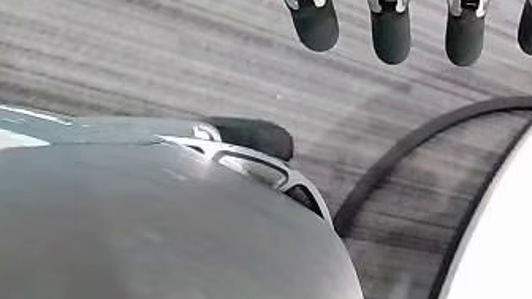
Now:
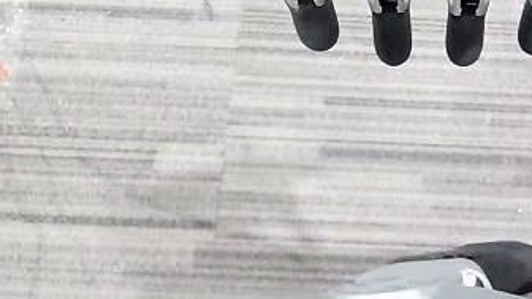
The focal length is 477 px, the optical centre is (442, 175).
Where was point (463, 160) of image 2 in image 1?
[228, 32]
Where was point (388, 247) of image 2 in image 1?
[120, 99]
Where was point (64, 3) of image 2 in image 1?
out of view
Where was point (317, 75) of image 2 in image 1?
out of view
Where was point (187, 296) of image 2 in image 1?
out of view
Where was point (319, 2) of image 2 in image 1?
on the gripper
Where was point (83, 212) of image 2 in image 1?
out of view
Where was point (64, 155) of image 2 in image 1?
out of view
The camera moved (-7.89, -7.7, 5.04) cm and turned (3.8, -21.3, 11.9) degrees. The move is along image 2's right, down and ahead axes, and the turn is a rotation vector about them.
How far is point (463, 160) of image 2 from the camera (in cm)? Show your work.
Same point in image 1: (228, 32)
Lens distortion: small
Corrected for the turn = (228, 32) rotated by (-3.8, 21.3, -11.9) degrees = (400, 102)
Shift in x = 400 - 463 = -63 px
Pixels from centre = 400 - 442 = -42 px
Depth = (focal length * move right - pixels from centre * move ahead) / shift = (477 * (-7.89) - (-42) * 5.04) / (-63) = (-3763.53 - (-211.68)) / (-63) = -3551.85 / (-63) = 56.4 cm
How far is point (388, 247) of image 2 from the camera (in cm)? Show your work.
Same point in image 1: (120, 99)
Lens distortion: small
Corrected for the turn = (120, 99) rotated by (-3.8, 21.3, -11.9) degrees = (330, 181)
Shift in y = 181 - 247 = -66 px
Pixels from centre = 181 - 175 = 6 px
Depth = (focal length * move down - pixels from centre * move ahead) / shift = (477 * (-7.7) - 6 * 5.04) / (-66) = (-3672.9 - 30.24) / (-66) = -3703.14 / (-66) = 56.1 cm
